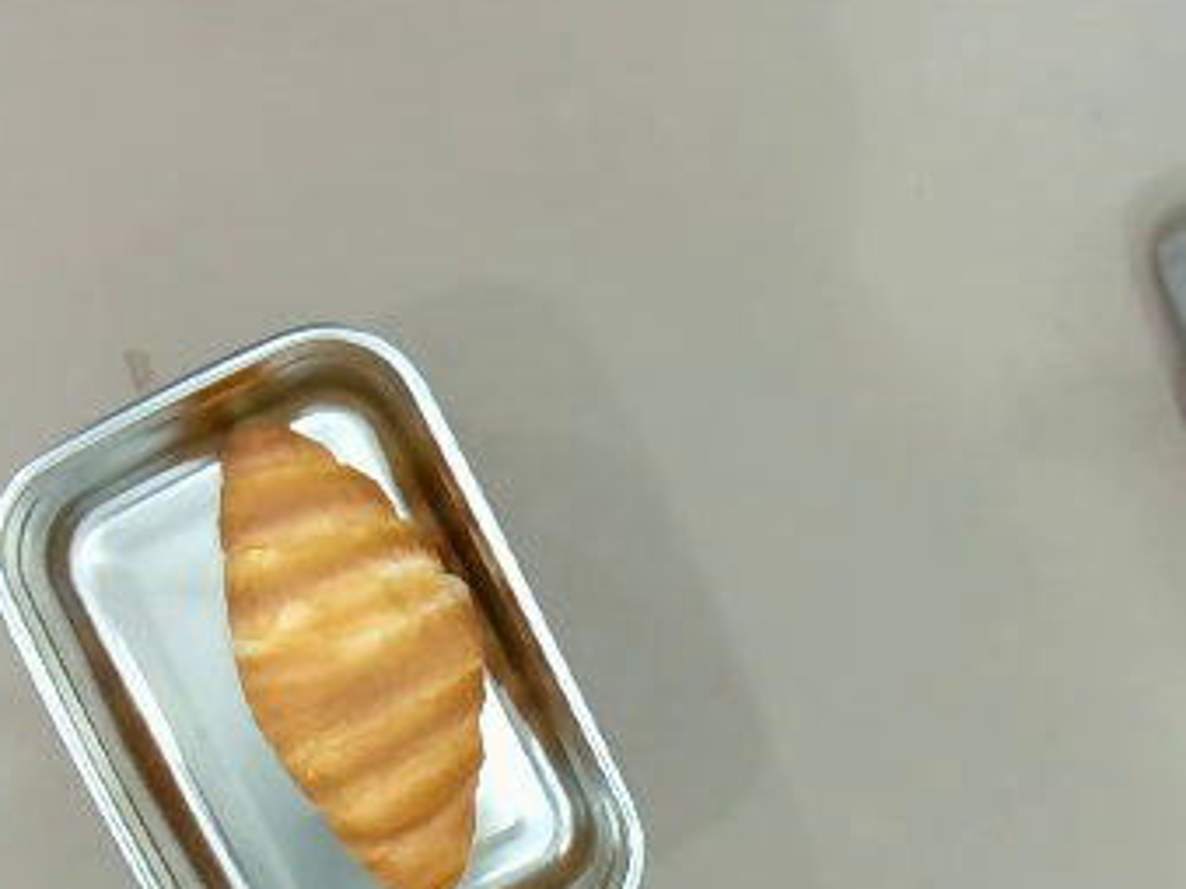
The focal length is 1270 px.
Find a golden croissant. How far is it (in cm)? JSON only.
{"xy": [355, 628], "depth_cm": 33.8}
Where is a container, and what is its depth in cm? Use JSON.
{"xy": [106, 565], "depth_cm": 37.0}
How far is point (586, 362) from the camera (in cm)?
38.7
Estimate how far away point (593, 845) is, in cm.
38.5
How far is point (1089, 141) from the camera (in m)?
0.41
